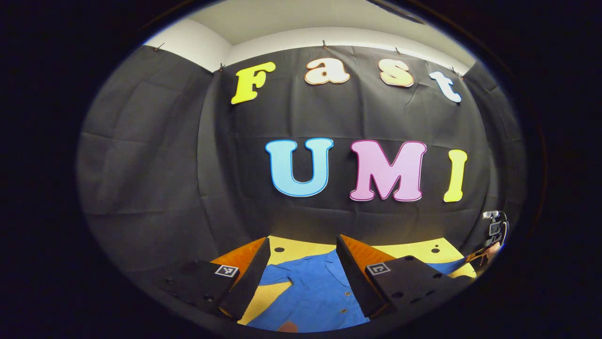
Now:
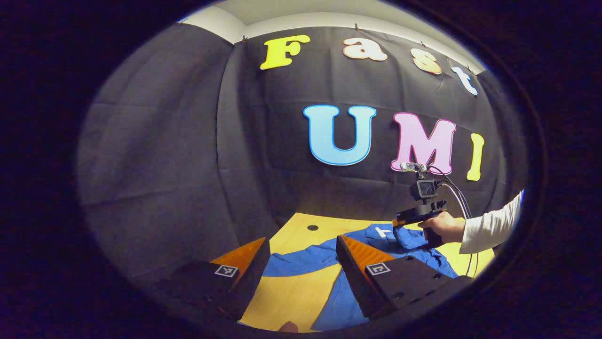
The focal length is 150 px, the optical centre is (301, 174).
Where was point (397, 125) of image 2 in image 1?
[355, 155]
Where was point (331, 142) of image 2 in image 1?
[290, 175]
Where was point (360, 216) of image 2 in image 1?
[324, 241]
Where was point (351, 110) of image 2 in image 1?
[308, 143]
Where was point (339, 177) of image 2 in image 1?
[301, 207]
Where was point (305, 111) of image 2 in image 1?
[267, 146]
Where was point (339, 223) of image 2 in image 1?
[305, 247]
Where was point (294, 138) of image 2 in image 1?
[260, 170]
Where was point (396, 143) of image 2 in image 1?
[354, 174]
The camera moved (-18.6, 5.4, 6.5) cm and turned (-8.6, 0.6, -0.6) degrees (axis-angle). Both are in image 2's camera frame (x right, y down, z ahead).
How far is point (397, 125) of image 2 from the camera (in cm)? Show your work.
Same point in image 1: (355, 155)
Lens distortion: too large to triangulate
Depth ≈ 52.3 cm
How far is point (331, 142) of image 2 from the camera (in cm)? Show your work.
Same point in image 1: (290, 175)
Lens distortion: small
With the camera's turn undone = (290, 175) rotated by (8.6, -0.6, 0.6) degrees = (288, 152)
Disparity in x = 288 - 331 = -43 px
Pixels from centre = 288 - 301 = -13 px
Depth = (focal length × move right - pixels from centre × move ahead) / disparity = (150 × (-18.6) - (-13) × 6.5) / (-43) = (-2790 - (-84.5)) / (-43) = -2705.5 / (-43) = 62.9 cm
